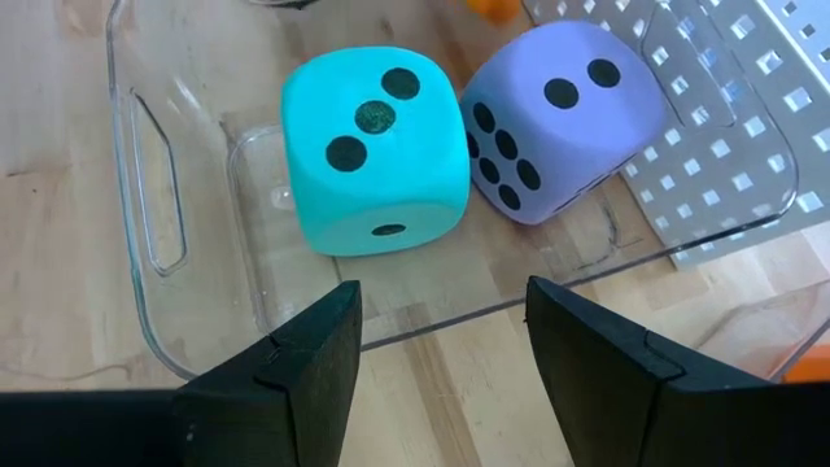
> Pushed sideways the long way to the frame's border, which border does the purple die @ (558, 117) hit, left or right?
left
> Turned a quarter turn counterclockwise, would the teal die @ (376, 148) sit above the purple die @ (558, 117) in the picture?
no
